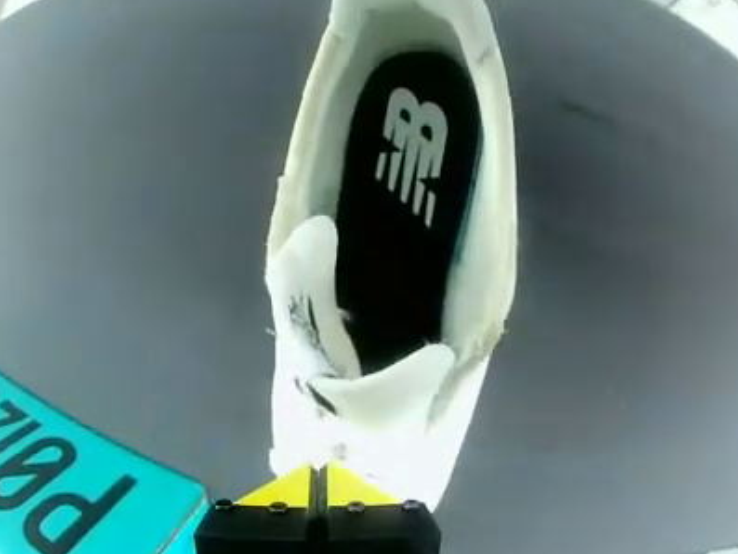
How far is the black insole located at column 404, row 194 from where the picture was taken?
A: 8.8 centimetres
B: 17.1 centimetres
B
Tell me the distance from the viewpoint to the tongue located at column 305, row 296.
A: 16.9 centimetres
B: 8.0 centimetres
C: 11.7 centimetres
C
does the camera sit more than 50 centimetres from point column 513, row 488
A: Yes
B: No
B
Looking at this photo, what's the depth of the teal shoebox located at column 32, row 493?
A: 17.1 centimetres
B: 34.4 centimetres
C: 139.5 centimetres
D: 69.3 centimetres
A
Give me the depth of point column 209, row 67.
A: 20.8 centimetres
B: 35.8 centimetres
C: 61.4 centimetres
A
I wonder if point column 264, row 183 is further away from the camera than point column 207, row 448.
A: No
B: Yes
A
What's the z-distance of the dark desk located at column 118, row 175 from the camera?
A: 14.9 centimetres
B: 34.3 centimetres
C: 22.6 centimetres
C
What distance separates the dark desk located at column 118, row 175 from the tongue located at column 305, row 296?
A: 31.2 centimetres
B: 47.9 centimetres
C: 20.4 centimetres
C
